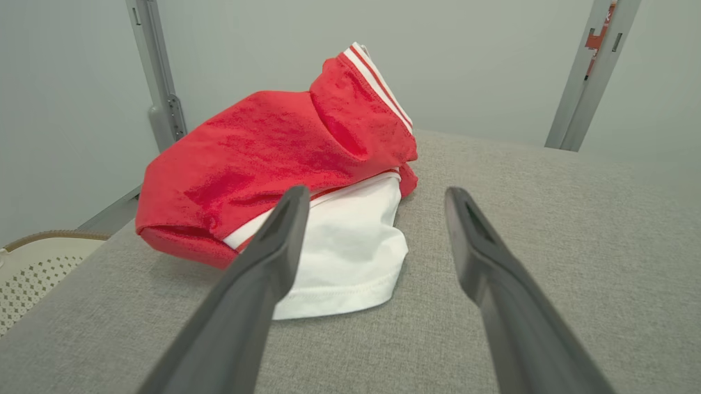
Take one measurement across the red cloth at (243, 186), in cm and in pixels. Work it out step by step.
Physical span ≈ 21.5 cm
Edge pixels: (141, 237), (401, 109)
Apparent span = √((401 − 141)² + (237 − 109)²) = 290 px
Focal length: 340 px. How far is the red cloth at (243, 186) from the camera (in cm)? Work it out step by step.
Depth = focal length × physical span / apparent span = 340 × 21.5 / 290 = 25.2 cm
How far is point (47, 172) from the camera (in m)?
0.583
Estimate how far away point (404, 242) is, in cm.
25.7
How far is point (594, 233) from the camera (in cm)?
29.8
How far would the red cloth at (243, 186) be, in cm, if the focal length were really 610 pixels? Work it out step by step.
Depth = focal length × physical span / apparent span = 610 × 21.5 / 290 = 45.2 cm
